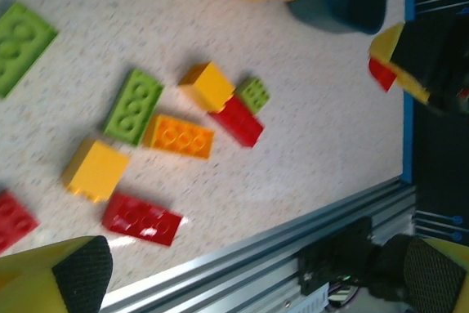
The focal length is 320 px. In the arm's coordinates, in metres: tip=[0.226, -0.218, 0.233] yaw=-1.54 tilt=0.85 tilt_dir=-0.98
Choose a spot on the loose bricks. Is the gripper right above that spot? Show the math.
Loose bricks: at (180, 138)
Spot straight below the gripper: (77, 171)
Error right in the picture ≈ 0.092 m
Error up in the picture ≈ 0.020 m
Picture right, in the arm's axes = (cos(yaw), sin(yaw)) = (cos(-1.54), sin(-1.54)) = (0.031, -1.000)
Picture up, in the arm's axes = (-sin(yaw), cos(yaw)) = (1.000, 0.031)
Move = error right × picture right + error up × picture up = 0.092 × (0.031, -1.000) + 0.020 × (1.000, 0.031) = (0.023, -0.091) m
New position = tip + move = (0.226, -0.218) + (0.023, -0.091) = (0.249, -0.309) m
Distance to move = √(0.023² + (-0.091)²) = 0.094 m
Lined up (within 0.02 m)? 0.094 ≥ 0.02, so no
